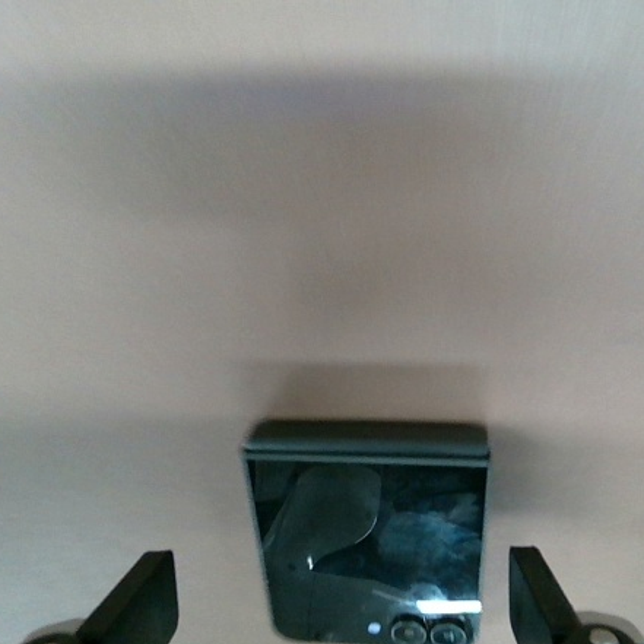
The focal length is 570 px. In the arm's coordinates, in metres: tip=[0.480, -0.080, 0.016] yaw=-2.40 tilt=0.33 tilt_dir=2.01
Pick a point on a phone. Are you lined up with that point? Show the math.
Phone: pixel (367, 535)
Where the gripper would land: (347, 538)
Offset right in the image ≈ 0.006 m
Offset up in the image ≈ 0.002 m
Image right, in the arm's axes = (cos(yaw), sin(yaw)) = (cos(-2.40), sin(-2.40)) = (-0.737, -0.675)
Image up, in the arm's axes = (-sin(yaw), cos(yaw)) = (0.675, -0.737)
Move = offset right · image right + offset up · image up = 0.006 · (-0.737, -0.675) + 0.002 · (0.675, -0.737) = (-0.003, -0.006) m
Target = tip + move = (0.480, -0.080) + (-0.003, -0.006) = (0.477, -0.086) m
Distance to move = √((-0.003)² + (-0.006)²) = 0.007 m
Lined up (within 0.02 m)? 0.007 < 0.02, so yes
